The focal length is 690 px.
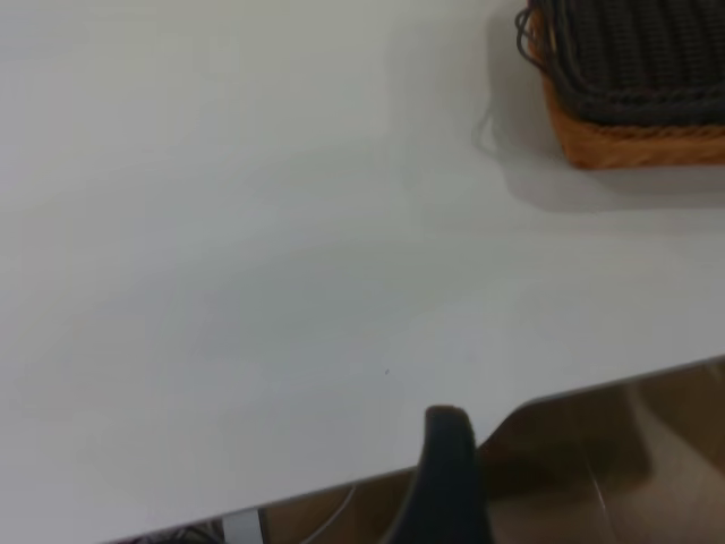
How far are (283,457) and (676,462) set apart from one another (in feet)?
2.546

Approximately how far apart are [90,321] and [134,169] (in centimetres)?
12.2

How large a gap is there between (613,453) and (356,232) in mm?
694

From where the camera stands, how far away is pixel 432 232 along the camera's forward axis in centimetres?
49.0

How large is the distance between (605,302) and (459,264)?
10.0cm

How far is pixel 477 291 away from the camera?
1.546 ft

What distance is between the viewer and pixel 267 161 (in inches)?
20.56

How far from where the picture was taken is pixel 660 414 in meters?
1.033

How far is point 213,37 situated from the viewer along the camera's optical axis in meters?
0.567

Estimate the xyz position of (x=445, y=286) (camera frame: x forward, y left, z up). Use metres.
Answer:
(0.473, -0.052, -0.004)

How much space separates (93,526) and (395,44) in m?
0.409

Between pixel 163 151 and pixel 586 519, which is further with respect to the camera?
pixel 586 519

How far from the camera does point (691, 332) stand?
0.450m

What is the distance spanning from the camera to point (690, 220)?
48.3cm

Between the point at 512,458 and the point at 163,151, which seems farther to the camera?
the point at 512,458

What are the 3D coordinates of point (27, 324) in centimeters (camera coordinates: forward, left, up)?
(47.0, 22.9, -3.0)

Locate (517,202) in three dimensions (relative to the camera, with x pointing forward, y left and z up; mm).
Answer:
(497, -105, 56)

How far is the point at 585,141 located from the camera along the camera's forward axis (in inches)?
17.43

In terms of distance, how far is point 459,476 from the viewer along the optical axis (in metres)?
0.100

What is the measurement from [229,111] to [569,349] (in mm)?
309

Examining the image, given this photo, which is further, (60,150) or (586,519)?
(586,519)
